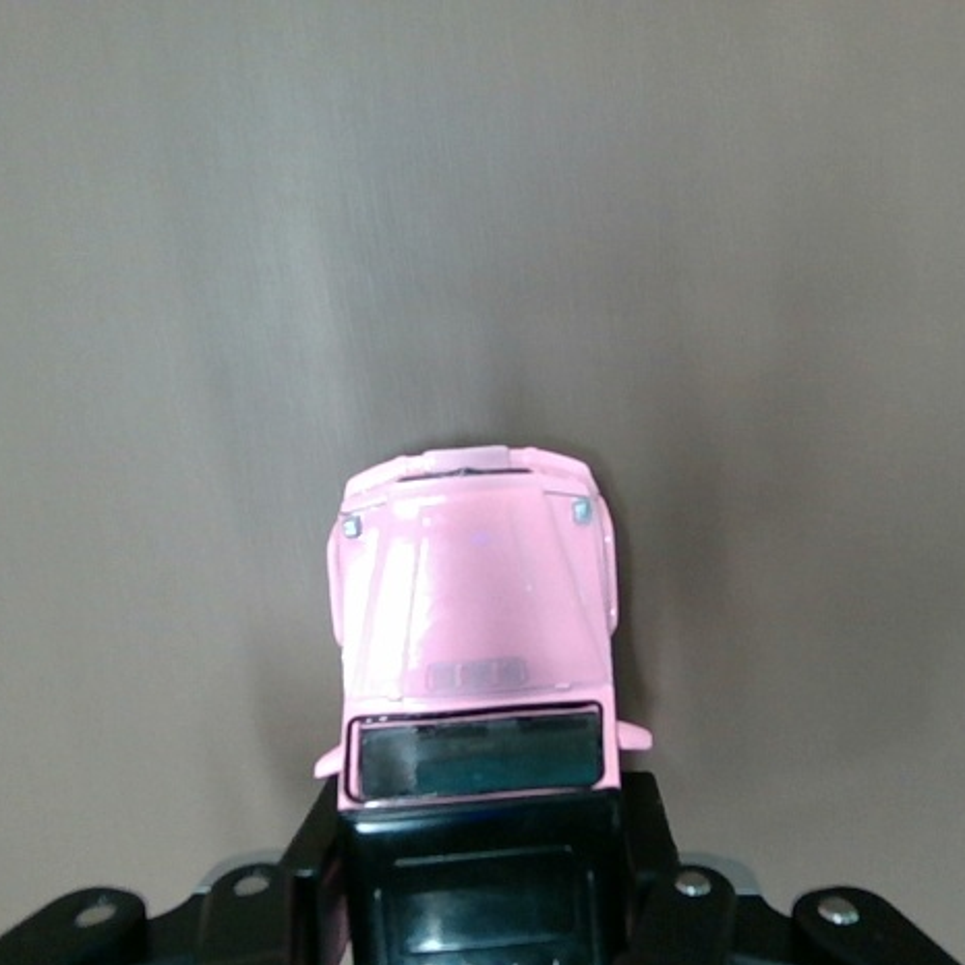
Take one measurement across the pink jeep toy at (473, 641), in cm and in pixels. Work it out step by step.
True size ≈ 5.8 cm
Edges: (458, 451), (485, 793)
Size in pixels = √((485 − 458)² + (793 − 451)²) = 343 px
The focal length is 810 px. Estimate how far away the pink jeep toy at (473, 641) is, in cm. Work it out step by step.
Depth = focal length × true size ÷ size in pixels = 810 × 5.8 ÷ 343 = 13.7 cm
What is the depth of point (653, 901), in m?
0.109
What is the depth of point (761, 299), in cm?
15.4
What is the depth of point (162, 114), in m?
0.147
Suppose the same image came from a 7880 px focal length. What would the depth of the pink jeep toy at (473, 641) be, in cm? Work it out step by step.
Depth = focal length × true size ÷ size in pixels = 7880 × 5.8 ÷ 343 = 133.2 cm
